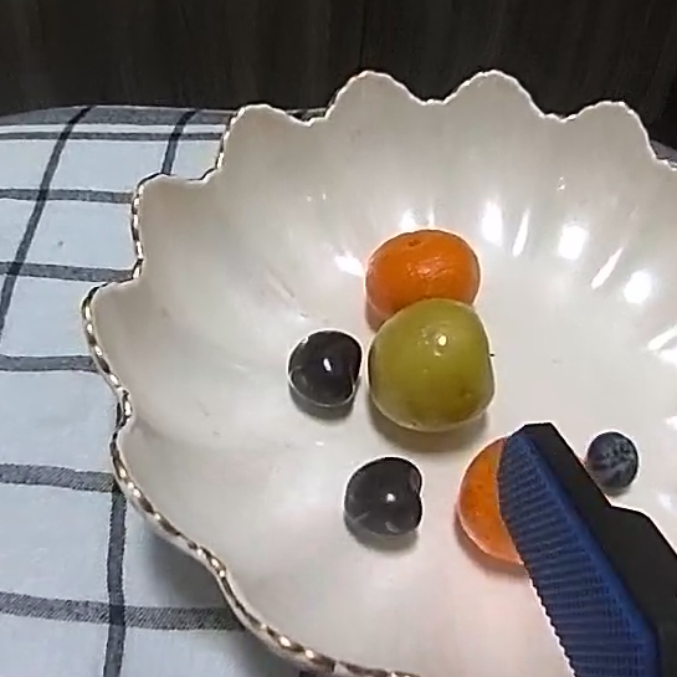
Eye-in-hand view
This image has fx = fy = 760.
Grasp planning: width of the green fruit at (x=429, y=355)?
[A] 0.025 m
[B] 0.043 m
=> B
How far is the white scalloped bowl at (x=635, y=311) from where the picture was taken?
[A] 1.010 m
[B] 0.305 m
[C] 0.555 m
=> B
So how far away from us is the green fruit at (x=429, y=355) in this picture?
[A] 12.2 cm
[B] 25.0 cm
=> B
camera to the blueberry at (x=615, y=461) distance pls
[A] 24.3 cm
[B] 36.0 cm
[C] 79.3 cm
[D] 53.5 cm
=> A
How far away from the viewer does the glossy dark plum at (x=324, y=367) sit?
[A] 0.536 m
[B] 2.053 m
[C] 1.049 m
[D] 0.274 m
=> D
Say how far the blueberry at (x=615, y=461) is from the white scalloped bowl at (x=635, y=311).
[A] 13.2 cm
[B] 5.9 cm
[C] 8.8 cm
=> C
